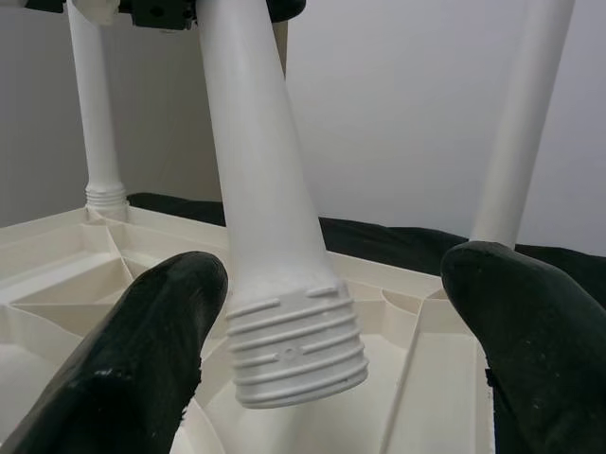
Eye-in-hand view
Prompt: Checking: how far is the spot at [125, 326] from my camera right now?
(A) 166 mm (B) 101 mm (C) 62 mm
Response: C

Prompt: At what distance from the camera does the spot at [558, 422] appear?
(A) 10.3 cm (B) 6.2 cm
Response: B

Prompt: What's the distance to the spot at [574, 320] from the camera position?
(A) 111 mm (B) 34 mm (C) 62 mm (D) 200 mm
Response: C

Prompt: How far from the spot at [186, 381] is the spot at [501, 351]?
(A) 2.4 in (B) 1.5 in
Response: A

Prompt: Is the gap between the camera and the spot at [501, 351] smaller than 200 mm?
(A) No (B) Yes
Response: B

